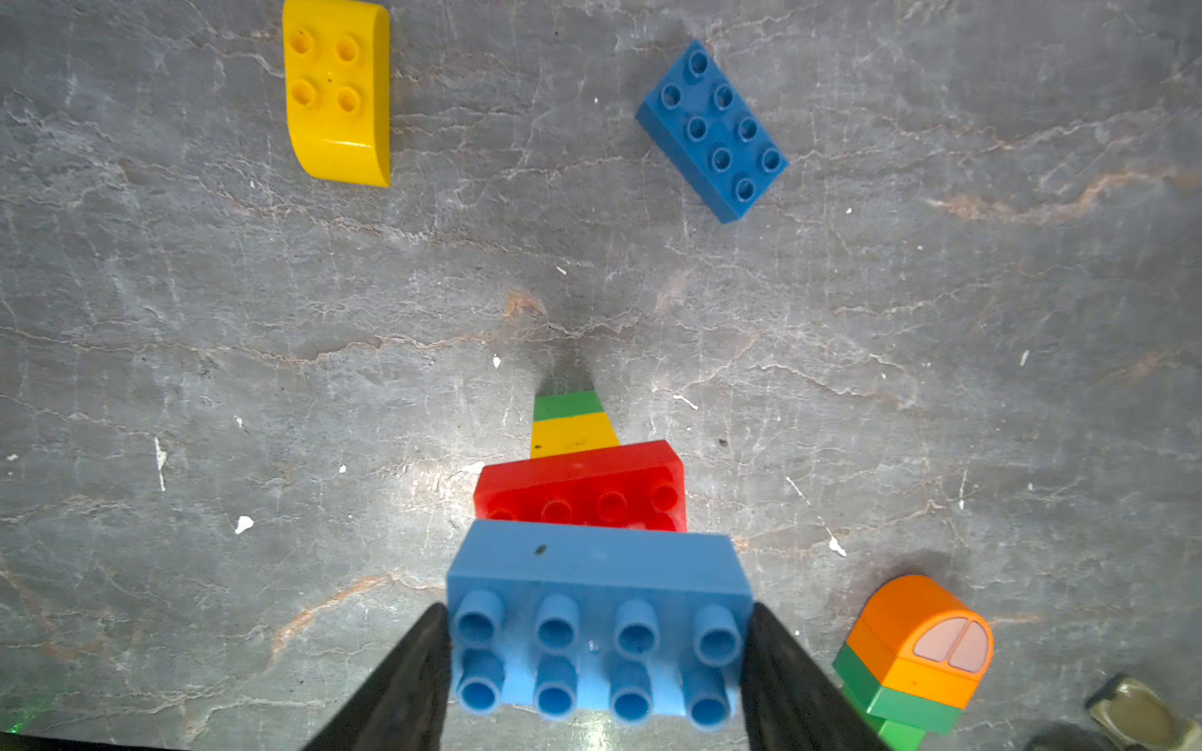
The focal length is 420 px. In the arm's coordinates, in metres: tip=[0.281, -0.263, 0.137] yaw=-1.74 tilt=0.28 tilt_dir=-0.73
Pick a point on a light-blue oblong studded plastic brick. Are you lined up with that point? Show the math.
Light-blue oblong studded plastic brick: pixel (594, 565)
Spot straight below the gripper: (596, 618)
Error right in the image ≈ -0.001 m
Error up in the image ≈ 0.015 m
Image right, in the arm's axes = (cos(yaw), sin(yaw)) = (cos(-1.74), sin(-1.74)) = (-0.168, -0.986)
Image up, in the arm's axes = (-sin(yaw), cos(yaw)) = (0.986, -0.168)
Move = error right × image right + error up × image up = -0.001 × (-0.168, -0.986) + 0.015 × (0.986, -0.168) = (0.015, -0.002) m
Target = tip + move = (0.281, -0.263) + (0.015, -0.002) = (0.296, -0.265) m
Length of the move = √(0.015² + (-0.002)²) = 0.015 m
Lined up (within 0.02 m)? 0.015 < 0.02, so yes
